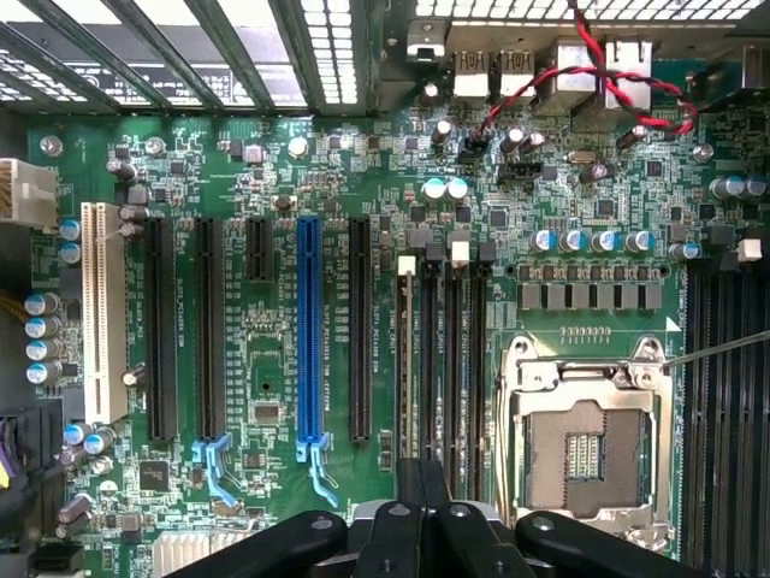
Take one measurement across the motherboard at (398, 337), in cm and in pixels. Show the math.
Physical span ≈ 27.1 cm
Edges: (28, 348), (684, 329)
Span in pixels = √((684 - 28)² + (348 - 329)²) = 656 px
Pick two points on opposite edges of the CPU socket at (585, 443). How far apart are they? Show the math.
Physical span ≈ 7.0 cm
Edges: (513, 443), (670, 443)
Span in pixels = 670 - 513 = 157 px
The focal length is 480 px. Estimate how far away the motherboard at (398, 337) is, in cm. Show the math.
Distance = focal length · physical span / span in pixels = 480 · 27.1 / 656 = 19.8 cm
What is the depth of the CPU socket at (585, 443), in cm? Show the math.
Distance = focal length · physical span / span in pixels = 480 · 7.0 / 157 = 21.4 cm
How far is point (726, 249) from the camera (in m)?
0.199
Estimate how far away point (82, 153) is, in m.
0.193
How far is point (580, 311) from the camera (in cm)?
20.1
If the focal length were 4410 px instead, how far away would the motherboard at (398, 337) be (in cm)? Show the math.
Distance = focal length · physical span / span in pixels = 4410 · 27.1 / 656 = 182.2 cm
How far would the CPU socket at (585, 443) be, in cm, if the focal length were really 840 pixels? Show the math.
Distance = focal length · physical span / span in pixels = 840 · 7.0 / 157 = 37.5 cm
